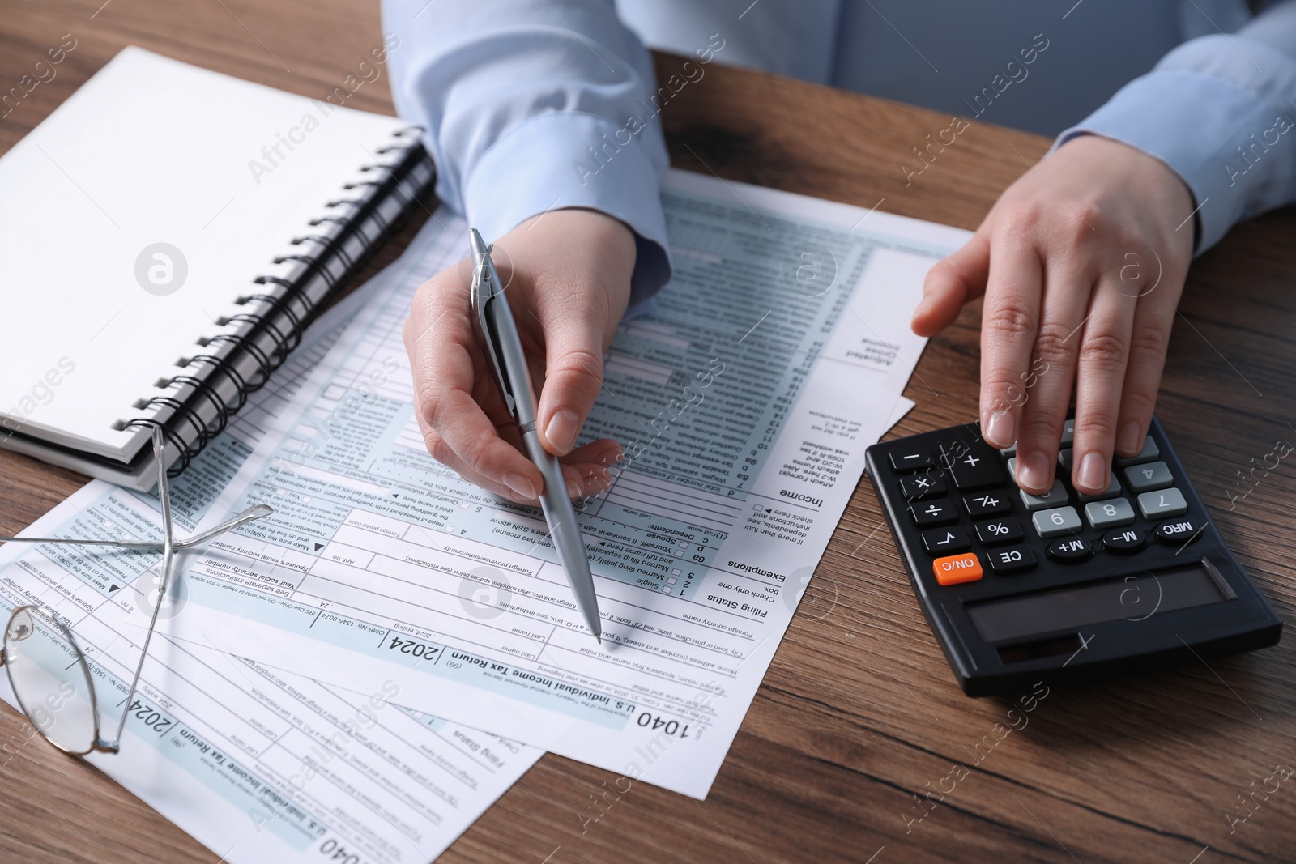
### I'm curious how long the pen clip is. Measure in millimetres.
66 millimetres

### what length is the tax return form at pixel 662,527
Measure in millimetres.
310 millimetres

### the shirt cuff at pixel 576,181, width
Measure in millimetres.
78 millimetres

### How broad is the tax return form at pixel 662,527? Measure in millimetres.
214 millimetres

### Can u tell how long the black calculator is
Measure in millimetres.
130 millimetres

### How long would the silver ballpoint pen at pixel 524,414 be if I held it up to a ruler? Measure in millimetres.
146 millimetres

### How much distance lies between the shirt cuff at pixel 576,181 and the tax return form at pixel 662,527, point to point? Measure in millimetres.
154 millimetres

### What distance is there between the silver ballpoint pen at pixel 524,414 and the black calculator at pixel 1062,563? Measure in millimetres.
182 millimetres

